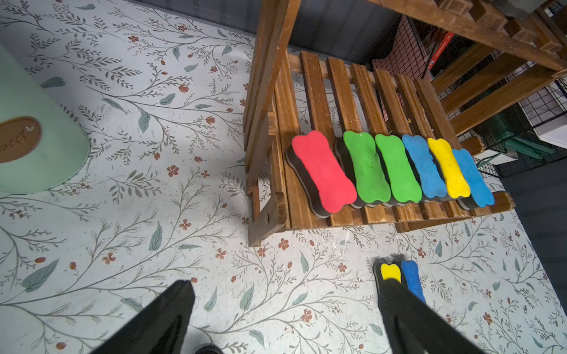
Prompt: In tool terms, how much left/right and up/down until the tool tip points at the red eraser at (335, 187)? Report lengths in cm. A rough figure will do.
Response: 4 centimeters right, 1 centimeter up

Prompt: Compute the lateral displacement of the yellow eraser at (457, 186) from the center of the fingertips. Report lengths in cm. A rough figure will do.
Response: 19 centimeters right

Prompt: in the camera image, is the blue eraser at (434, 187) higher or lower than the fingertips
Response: higher

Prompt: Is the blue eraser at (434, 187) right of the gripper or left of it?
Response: right

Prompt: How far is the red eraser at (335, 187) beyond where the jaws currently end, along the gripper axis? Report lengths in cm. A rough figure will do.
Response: 8 centimeters

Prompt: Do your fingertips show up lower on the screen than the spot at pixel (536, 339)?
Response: no

